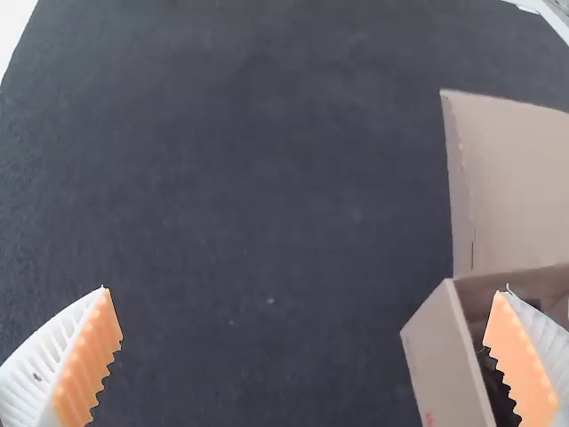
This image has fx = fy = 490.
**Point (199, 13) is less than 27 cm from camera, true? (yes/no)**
no

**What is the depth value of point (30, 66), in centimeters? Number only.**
48.8

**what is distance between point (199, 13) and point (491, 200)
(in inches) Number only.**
19.0

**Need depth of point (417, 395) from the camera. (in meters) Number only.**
0.344

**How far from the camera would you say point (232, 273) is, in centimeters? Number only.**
38.4

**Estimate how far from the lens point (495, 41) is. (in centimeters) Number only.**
73.9

